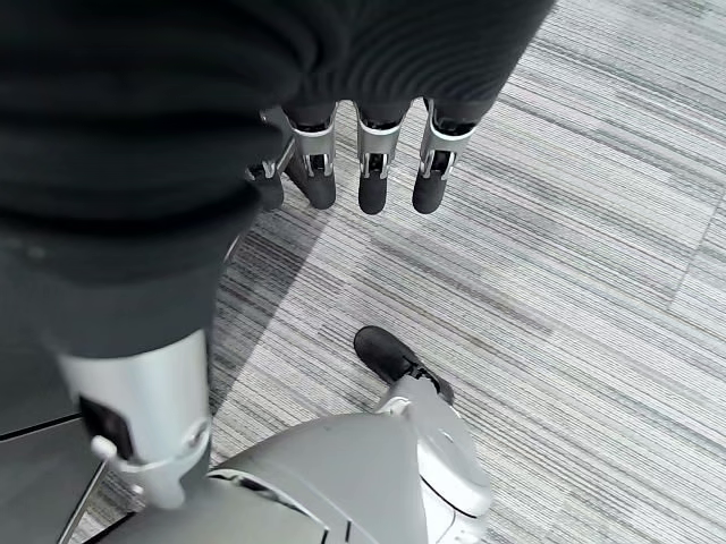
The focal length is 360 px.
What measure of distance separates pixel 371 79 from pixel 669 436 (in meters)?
0.71

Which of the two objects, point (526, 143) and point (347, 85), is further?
point (526, 143)

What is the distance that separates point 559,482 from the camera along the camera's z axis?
549mm

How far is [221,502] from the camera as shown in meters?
0.10

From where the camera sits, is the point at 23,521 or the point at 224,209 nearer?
the point at 224,209

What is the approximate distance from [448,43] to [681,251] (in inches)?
27.84

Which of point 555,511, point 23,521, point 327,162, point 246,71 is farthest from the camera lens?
point 555,511

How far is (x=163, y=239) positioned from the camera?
6.1cm

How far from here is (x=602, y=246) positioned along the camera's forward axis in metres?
0.58

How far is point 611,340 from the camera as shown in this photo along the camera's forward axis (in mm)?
560

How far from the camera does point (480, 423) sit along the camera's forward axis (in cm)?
57.4

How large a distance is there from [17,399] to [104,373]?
0.29m

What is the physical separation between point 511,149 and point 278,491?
66.9 cm

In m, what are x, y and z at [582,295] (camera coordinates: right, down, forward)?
(0.378, 0.010, 0.574)

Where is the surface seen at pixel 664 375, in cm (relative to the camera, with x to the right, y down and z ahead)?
(48.3, 13.1, 54.3)

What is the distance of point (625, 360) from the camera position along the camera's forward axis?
1.817 ft

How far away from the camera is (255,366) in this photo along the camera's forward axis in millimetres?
645

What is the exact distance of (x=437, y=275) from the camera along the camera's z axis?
0.61m

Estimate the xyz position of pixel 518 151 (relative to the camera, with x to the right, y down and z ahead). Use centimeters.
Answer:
(29.8, -23.8, 61.9)

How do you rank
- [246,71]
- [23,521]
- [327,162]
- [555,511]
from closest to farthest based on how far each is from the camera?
[246,71] < [327,162] < [23,521] < [555,511]

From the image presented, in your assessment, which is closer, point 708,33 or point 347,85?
point 347,85

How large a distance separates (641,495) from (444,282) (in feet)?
1.40

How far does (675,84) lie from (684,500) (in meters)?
0.66
